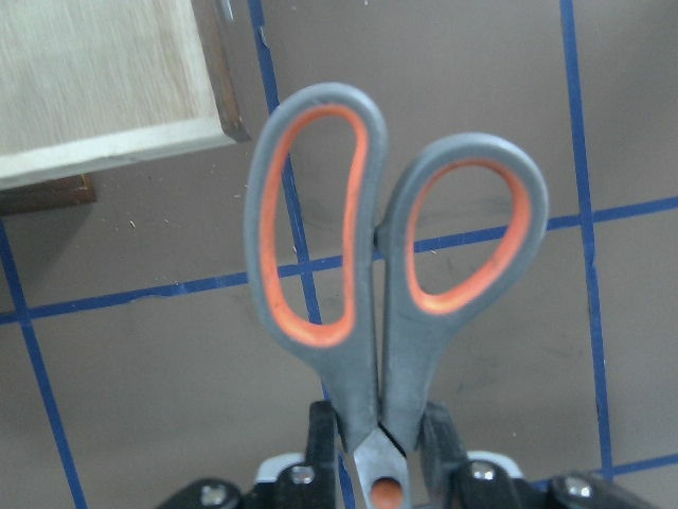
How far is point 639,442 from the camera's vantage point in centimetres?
44.6

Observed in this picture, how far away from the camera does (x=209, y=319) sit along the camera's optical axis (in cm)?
41.5

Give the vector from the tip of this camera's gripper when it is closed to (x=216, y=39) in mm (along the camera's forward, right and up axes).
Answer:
(50, -65, 150)

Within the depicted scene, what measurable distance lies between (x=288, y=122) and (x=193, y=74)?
16.8 cm

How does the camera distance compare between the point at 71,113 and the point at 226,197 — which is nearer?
the point at 71,113

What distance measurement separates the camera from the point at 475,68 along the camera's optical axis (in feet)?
1.27

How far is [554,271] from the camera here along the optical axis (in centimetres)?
41.6

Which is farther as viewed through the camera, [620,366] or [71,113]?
[620,366]

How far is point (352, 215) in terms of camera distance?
13.3 cm

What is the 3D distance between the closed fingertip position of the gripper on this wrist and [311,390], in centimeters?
27.7

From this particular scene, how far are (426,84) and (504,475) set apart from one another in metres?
0.33

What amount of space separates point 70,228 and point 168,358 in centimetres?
13.4

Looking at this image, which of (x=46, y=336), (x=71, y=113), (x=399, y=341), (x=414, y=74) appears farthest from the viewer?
(x=46, y=336)

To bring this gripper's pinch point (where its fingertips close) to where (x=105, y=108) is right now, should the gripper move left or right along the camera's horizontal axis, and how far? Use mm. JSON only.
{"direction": "left", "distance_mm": 140}

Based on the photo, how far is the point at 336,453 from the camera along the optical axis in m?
0.13

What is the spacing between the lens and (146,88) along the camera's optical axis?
26.7cm

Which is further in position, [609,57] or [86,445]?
[86,445]

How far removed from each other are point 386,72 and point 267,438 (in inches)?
12.79

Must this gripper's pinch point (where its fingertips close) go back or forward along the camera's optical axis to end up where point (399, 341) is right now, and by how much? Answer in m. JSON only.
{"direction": "back", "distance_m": 0.024}

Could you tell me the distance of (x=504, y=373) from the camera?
0.43 meters

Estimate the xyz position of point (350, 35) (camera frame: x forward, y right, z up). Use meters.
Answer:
(0.380, 0.007, 0.170)

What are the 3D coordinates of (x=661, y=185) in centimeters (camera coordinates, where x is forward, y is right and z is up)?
(40.5, 26.5, 5.8)

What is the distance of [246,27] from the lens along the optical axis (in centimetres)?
37.7

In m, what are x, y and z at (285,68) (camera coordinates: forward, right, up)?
(0.382, -0.043, 0.146)

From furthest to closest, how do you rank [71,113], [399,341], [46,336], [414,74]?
1. [46,336]
2. [414,74]
3. [71,113]
4. [399,341]

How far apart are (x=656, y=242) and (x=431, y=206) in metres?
0.19

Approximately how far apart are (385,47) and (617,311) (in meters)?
0.29
